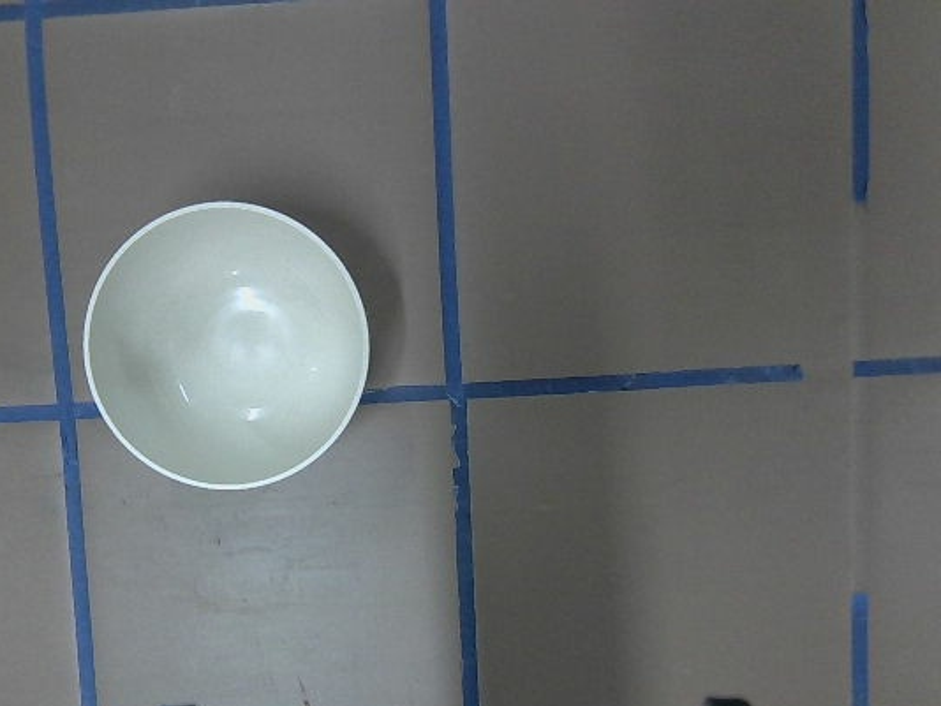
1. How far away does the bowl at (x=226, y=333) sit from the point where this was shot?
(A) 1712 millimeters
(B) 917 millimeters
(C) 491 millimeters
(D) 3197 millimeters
(C) 491 millimeters
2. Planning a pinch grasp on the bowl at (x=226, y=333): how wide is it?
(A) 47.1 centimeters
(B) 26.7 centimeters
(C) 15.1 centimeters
(C) 15.1 centimeters
